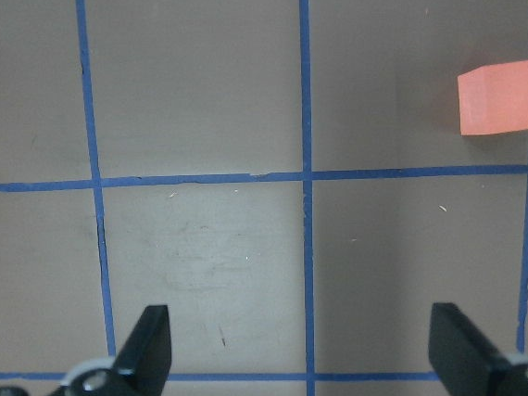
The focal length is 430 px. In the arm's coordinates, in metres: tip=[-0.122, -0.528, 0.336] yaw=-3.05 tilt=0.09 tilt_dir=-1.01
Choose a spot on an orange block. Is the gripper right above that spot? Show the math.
Orange block: pixel (504, 97)
Going straight down, the gripper lands at: (297, 208)
Offset right in the image ≈ 0.189 m
Offset up in the image ≈ 0.108 m
Image right, in the arm's axes = (cos(yaw), sin(yaw)) = (cos(-3.05), sin(-3.05)) = (-0.996, -0.091)
Image up, in the arm's axes = (-sin(yaw), cos(yaw)) = (0.091, -0.996)
Move = offset right * image right + offset up * image up = 0.189 * (-0.996, -0.091) + 0.108 * (0.091, -0.996) = (-0.178, -0.125) m
New position = tip + move = (-0.122, -0.528) + (-0.178, -0.125) = (-0.300, -0.653) m
Distance to move = sqrt((-0.178)^2 + (-0.125)^2) = 0.218 m
Lined up (within 0.02 m)? 0.218 >= 0.02, so no
